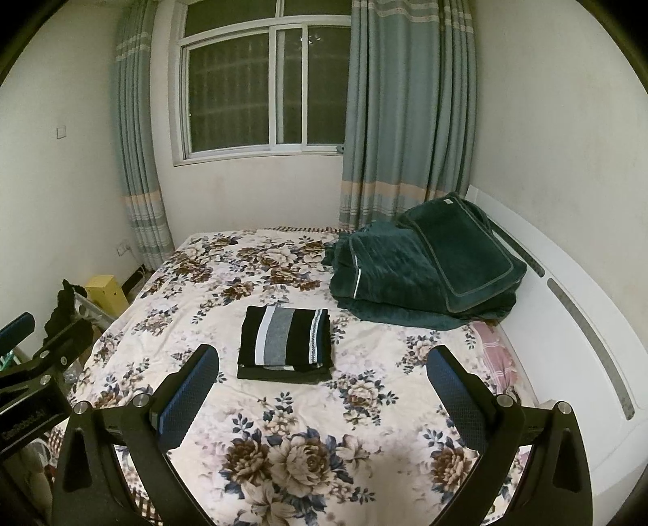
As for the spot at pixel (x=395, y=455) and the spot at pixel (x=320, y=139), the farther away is the spot at pixel (x=320, y=139).
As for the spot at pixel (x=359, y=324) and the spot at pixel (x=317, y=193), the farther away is the spot at pixel (x=317, y=193).
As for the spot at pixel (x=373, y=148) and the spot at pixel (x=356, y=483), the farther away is the spot at pixel (x=373, y=148).
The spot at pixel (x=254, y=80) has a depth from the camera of 1.41 m.
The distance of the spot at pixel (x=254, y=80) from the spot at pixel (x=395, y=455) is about 2.30 m.
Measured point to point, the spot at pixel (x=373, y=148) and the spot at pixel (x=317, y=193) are 0.52 m apart.
